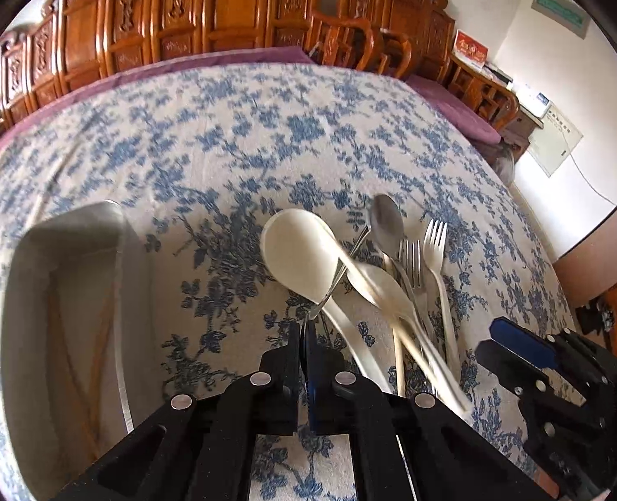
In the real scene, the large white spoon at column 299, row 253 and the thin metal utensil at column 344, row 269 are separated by 4 centimeters, point to point.
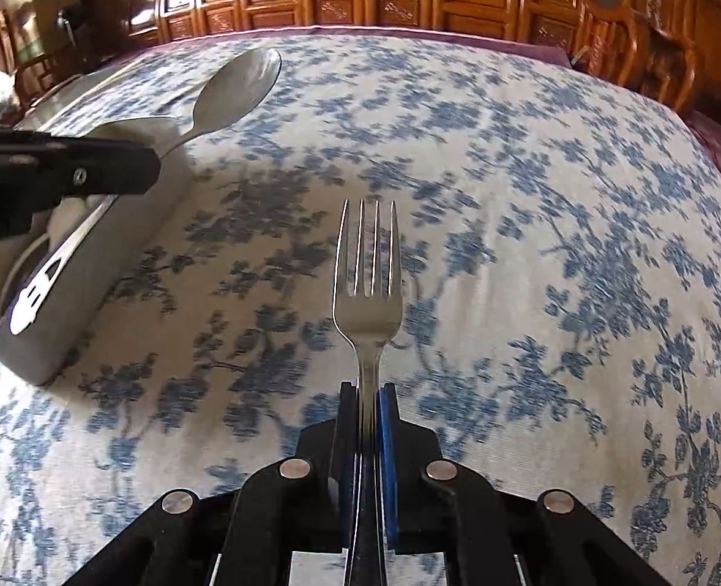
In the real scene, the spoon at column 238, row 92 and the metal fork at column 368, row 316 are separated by 11 centimeters, point to point.
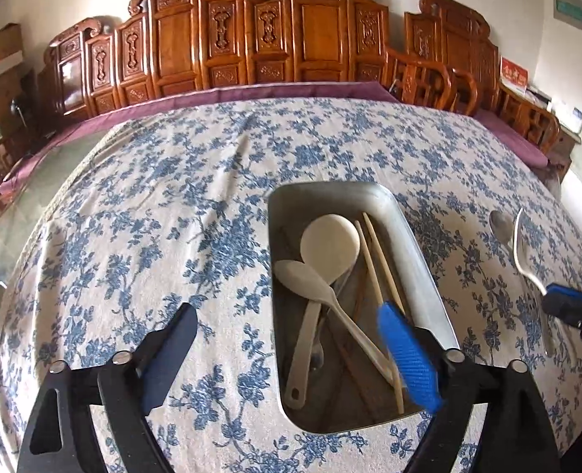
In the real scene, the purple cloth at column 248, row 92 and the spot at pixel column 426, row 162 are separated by 83 centimeters, point to point.
